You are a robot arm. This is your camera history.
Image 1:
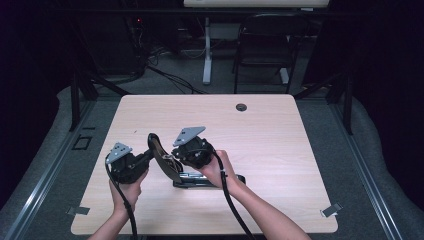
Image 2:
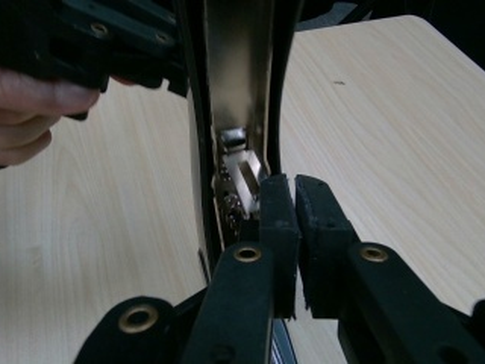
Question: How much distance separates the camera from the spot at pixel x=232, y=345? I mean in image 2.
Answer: roughly 48 millimeters

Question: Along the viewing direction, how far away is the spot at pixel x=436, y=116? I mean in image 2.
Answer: roughly 377 millimeters

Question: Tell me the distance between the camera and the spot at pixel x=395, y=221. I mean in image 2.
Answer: roughly 297 millimeters

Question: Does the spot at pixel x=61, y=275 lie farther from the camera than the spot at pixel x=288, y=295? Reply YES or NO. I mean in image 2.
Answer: YES

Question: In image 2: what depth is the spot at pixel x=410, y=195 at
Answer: roughly 313 millimeters

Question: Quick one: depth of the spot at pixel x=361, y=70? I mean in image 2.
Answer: roughly 414 millimeters

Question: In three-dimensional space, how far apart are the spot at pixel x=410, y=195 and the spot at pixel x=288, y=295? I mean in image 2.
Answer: roughly 283 millimeters

